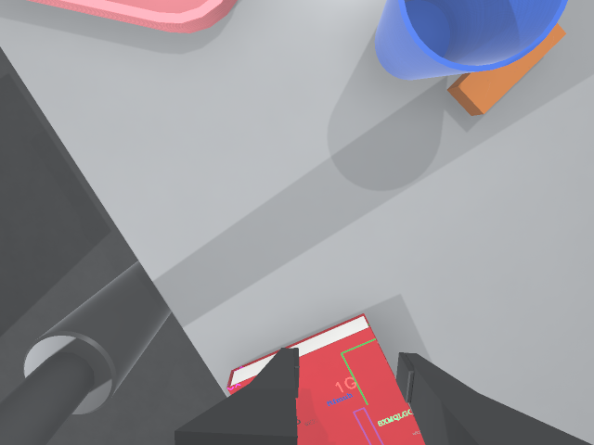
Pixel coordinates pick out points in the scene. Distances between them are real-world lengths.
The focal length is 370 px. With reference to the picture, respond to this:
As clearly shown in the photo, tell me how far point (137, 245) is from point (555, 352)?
40.5 centimetres

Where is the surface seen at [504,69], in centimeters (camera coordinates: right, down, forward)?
(15.5, -11.5, 28.5)

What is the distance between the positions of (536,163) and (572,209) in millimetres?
53

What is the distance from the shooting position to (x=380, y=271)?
13.38 inches

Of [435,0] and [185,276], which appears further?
[185,276]

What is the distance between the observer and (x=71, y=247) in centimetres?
108.5

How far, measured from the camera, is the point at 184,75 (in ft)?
0.98

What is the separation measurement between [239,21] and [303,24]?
5.1cm

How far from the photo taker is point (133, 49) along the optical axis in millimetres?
295

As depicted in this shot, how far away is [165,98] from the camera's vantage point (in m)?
0.30

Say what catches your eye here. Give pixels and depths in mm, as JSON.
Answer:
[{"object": "cup", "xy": [460, 34], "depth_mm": 280}, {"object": "block", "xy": [500, 80], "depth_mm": 286}, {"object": "book", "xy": [343, 389], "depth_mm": 335}]

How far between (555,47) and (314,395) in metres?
0.35

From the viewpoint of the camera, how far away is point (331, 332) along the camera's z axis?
34.6 centimetres

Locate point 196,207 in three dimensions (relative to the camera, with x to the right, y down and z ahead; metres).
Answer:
(-0.091, -0.013, 0.324)

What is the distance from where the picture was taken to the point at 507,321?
352 millimetres

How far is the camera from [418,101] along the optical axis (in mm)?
308
